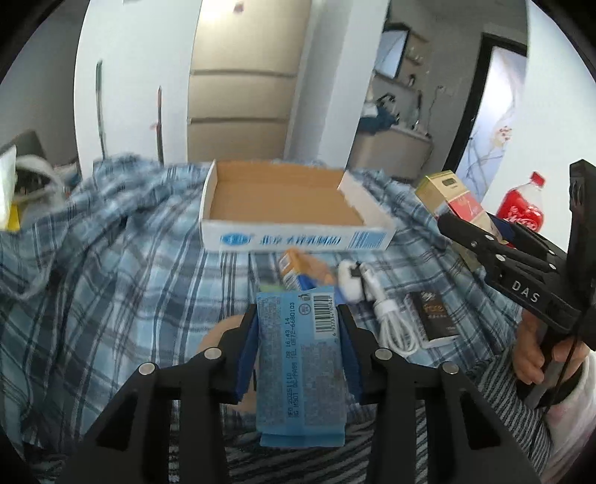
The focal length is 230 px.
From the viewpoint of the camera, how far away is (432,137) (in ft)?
4.93

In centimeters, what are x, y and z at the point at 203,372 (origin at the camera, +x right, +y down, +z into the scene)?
(-3.2, 4.2, 6.6)

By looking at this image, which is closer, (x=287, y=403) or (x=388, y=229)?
(x=287, y=403)

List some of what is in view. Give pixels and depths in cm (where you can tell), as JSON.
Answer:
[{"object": "light blue soft packet", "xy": [298, 357], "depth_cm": 9.7}, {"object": "striped cloth", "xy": [495, 391]}, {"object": "coiled white cable", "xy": [391, 317]}, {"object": "blue plaid cloth", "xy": [112, 261], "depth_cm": 20.1}, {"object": "open cardboard tray", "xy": [291, 238], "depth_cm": 25.2}]

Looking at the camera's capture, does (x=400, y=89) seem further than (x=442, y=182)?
Yes

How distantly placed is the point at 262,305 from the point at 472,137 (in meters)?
2.17

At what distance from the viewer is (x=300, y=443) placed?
7.6 centimetres

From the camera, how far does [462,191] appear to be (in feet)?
0.53

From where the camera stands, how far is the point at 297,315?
109mm

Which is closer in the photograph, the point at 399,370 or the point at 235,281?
the point at 399,370

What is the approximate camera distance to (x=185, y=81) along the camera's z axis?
3.423 feet

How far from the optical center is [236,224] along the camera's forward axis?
0.22m

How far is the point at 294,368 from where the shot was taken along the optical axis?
0.09m

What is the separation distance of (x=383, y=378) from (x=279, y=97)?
120.5 cm

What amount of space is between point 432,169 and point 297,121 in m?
1.30

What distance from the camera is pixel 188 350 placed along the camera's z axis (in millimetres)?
155

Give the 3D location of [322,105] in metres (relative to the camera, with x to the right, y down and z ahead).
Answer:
(0.150, -0.900, 1.201)

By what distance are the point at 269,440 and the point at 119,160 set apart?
47.8cm
